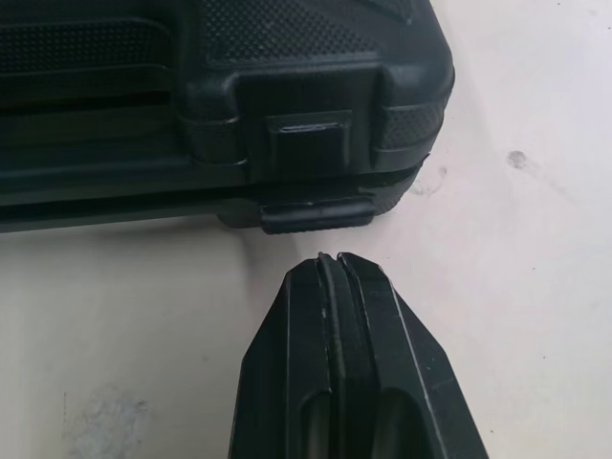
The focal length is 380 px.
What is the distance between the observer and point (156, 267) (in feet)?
0.384

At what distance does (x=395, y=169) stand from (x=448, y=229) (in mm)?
45

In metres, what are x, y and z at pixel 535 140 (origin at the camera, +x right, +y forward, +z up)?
(0.086, 0.139, 0.034)

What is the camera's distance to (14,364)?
10.8 centimetres

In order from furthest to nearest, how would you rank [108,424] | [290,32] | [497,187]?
[497,187] → [108,424] → [290,32]

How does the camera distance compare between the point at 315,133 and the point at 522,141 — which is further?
the point at 522,141

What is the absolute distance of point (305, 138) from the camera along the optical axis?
0.078 meters

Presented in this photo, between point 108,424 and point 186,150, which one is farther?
point 108,424

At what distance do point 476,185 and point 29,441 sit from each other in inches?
6.18

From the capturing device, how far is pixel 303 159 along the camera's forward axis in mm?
81

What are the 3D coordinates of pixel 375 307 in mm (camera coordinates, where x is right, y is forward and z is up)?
(12, 67, -14)

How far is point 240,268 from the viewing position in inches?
4.56

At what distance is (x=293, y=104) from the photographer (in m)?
0.075

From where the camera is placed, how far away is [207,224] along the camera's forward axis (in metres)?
0.121

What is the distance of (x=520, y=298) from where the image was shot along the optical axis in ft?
0.376

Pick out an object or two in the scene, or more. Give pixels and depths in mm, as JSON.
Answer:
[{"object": "latch", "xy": [317, 216], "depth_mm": 93}]

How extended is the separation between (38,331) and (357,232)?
101 millimetres
